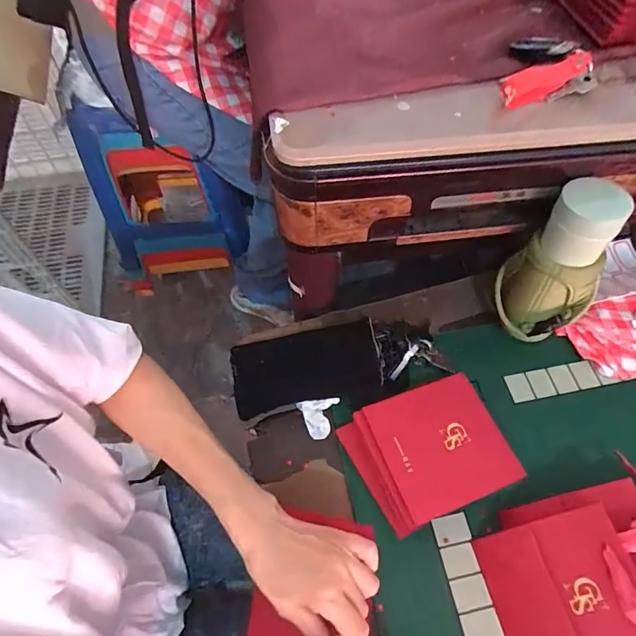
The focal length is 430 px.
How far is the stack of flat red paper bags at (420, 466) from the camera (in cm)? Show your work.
Endpoints: (364, 483), (492, 418)
Actual size ≈ 16.6 cm
Size in the image = √((492 − 364)² + (483 − 418)²) = 144 px
Distance from the camera = focal length × actual size / size in the image = 430 × 16.6 / 144 = 49.6 cm
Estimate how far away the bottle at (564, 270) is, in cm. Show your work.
Endpoints: (623, 188), (509, 334)
Actual size ≈ 22.3 cm
Size in the image = √((623 − 509)² + (334 − 188)²) = 185 px
Distance from the camera = focal length × actual size / size in the image = 430 × 22.3 / 185 = 51.8 cm
